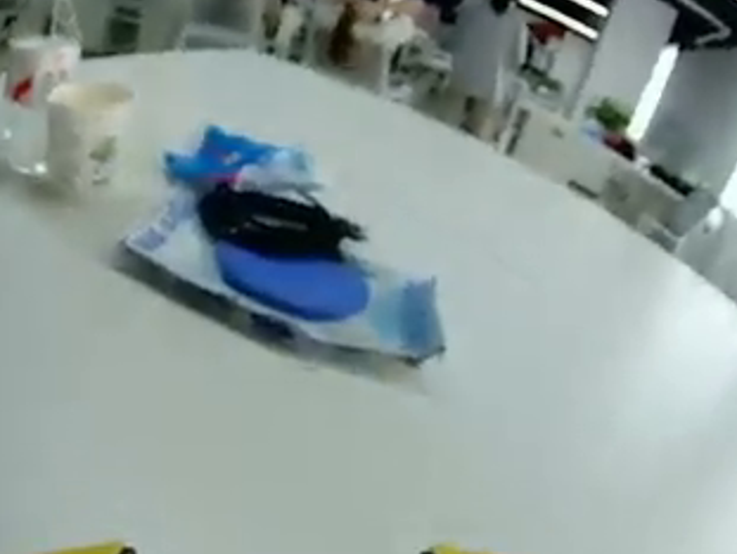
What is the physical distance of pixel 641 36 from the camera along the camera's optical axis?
4653 millimetres

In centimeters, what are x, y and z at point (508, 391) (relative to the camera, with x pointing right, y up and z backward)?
(10.0, -7.8, -33.8)

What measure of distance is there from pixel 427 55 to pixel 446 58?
17.0 centimetres

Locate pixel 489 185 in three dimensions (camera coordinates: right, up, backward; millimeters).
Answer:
(198, 146, -787)

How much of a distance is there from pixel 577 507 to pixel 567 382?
130 mm

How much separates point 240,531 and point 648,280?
0.773m

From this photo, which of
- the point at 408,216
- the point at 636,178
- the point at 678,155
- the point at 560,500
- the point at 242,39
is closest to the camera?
the point at 560,500

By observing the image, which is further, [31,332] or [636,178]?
[636,178]

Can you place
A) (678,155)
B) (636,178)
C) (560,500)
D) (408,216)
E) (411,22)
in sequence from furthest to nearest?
1. (678,155)
2. (636,178)
3. (411,22)
4. (408,216)
5. (560,500)

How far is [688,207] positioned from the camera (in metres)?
2.714

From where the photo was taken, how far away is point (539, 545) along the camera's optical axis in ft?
0.763

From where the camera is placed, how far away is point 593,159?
3.082 meters

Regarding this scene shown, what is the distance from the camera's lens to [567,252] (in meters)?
0.665

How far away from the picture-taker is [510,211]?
0.711 metres

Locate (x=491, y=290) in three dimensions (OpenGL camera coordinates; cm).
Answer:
(11.6, -1.1, -46.3)

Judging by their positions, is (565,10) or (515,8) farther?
(565,10)

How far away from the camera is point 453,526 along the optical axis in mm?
225

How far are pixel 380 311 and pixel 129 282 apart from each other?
0.545 ft

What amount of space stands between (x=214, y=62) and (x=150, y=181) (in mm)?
632

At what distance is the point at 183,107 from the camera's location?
1.976 feet

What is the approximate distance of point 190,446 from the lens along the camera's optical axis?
20.7 cm

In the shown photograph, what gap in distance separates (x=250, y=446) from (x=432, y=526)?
0.320 ft

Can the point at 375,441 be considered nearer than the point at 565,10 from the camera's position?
Yes
